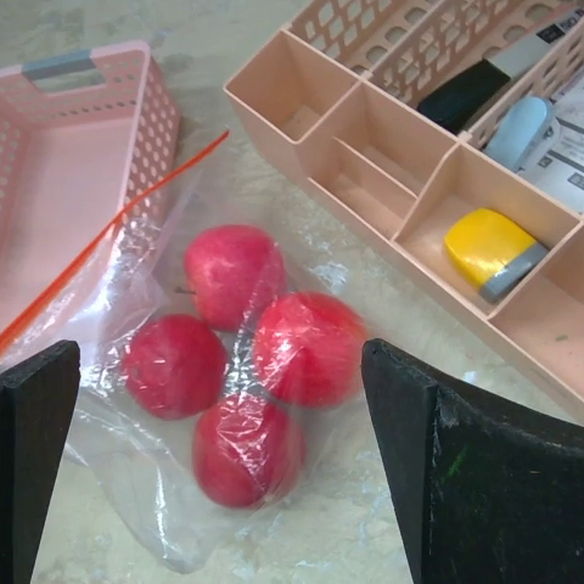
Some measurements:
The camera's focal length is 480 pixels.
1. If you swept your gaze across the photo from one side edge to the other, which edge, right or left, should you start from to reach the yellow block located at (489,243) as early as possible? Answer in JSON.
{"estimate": "right"}
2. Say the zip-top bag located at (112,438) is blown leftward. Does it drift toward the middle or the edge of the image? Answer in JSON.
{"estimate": "the edge"}
